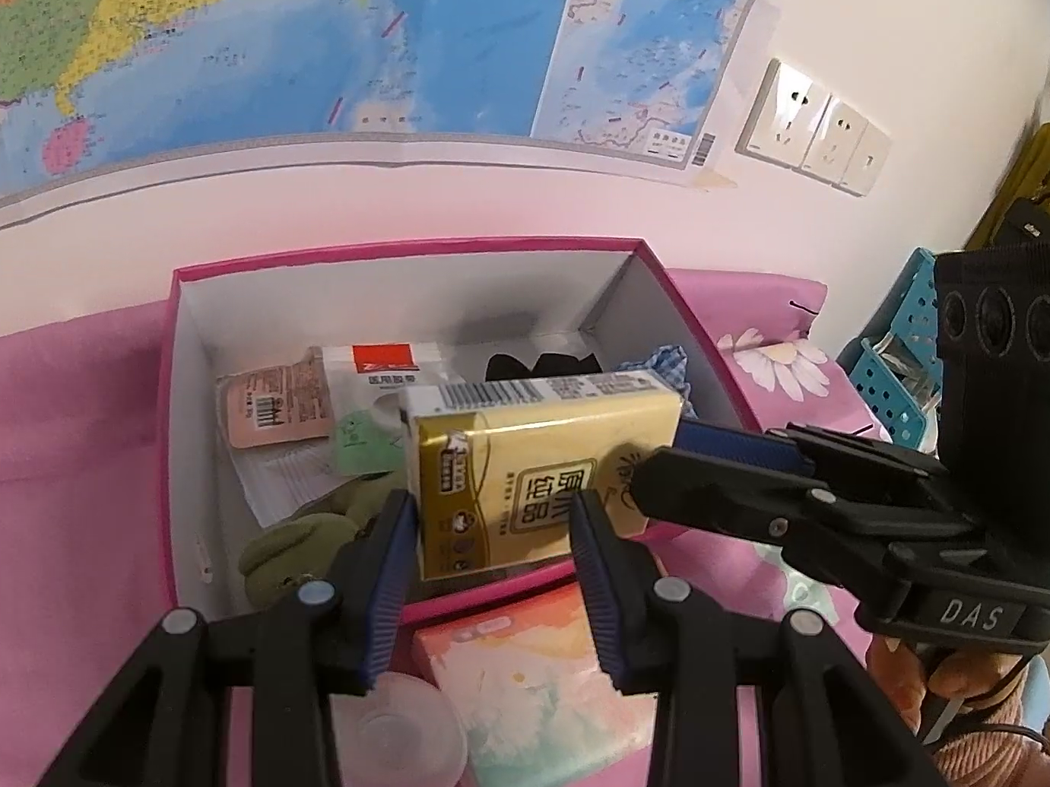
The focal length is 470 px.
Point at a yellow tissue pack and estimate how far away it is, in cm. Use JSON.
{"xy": [496, 455], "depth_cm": 10.7}
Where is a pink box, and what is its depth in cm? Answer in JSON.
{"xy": [521, 297], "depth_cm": 30.1}
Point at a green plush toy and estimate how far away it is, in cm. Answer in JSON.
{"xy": [298, 547], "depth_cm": 17.1}
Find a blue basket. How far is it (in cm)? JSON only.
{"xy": [881, 390], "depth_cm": 65.1}
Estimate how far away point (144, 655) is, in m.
0.050
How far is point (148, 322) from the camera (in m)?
0.232
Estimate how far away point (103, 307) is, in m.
0.225
